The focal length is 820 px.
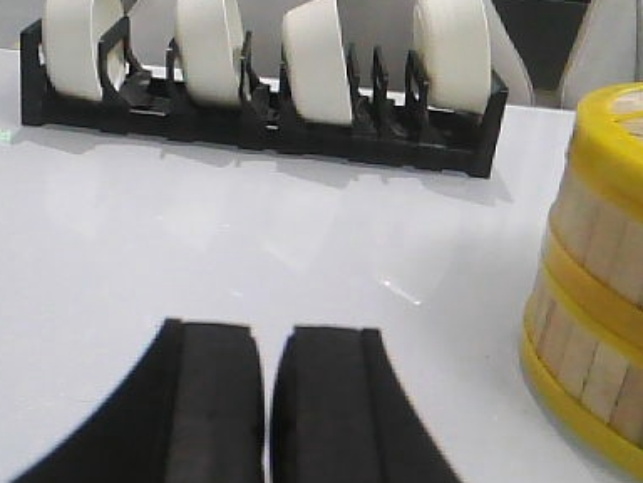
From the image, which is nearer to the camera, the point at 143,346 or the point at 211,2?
the point at 143,346

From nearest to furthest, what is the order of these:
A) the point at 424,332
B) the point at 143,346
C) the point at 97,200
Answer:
the point at 143,346 < the point at 424,332 < the point at 97,200

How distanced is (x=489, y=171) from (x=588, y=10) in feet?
1.562

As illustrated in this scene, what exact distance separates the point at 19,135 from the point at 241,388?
619mm

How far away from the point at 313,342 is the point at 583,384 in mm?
327

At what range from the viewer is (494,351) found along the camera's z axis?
472mm

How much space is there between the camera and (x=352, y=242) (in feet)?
1.872

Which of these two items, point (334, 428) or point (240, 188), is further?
point (240, 188)

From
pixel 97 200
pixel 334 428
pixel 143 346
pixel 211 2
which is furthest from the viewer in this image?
pixel 211 2

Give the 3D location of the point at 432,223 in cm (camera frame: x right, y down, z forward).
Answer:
(8.3, -1.3, 61.7)

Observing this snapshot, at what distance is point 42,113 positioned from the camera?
68.0 cm

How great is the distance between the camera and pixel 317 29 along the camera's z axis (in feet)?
2.185

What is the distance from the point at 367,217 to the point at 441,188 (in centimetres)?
9.7

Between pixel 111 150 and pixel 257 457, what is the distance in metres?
0.600

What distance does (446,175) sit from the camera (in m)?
0.706

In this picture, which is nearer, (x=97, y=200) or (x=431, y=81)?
(x=97, y=200)

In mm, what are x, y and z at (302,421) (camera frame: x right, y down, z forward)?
(-2, 20, 93)

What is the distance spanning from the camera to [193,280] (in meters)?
0.494

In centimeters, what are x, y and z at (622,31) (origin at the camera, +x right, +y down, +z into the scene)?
(37.1, -26.1, 103.5)

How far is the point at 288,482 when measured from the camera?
0.085 metres

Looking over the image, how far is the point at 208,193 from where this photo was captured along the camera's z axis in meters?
0.608

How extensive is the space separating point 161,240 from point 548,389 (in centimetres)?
25.4

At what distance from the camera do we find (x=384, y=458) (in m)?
0.089
